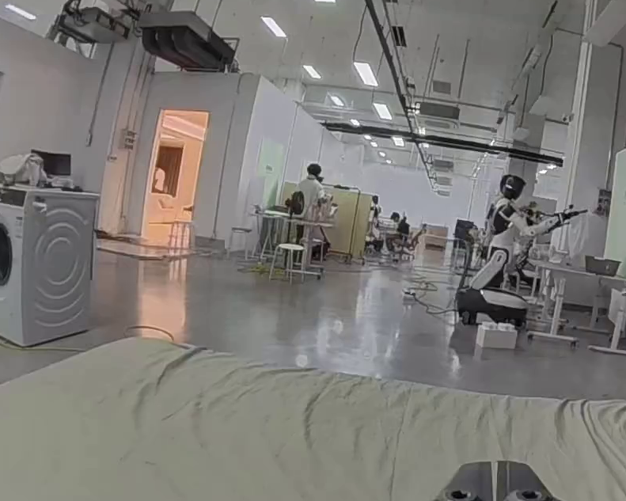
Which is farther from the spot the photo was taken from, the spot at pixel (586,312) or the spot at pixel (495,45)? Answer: Comparing how far the spot at pixel (586,312) and the spot at pixel (495,45) are from the camera, the farther is the spot at pixel (495,45).
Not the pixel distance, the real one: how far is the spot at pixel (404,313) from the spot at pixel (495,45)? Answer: The actual distance between the spot at pixel (404,313) and the spot at pixel (495,45) is close to 5.73 meters.
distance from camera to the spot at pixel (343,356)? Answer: Measured from the camera, the spot at pixel (343,356) is 3.09 meters away.
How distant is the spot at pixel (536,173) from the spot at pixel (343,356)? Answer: The distance separating the spot at pixel (343,356) and the spot at pixel (536,173) is roughly 5.36 meters.
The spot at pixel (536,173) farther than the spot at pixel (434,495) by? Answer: The depth gap between the spot at pixel (434,495) and the farther spot at pixel (536,173) is 6.02 meters.
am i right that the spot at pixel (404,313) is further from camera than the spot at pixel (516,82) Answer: no
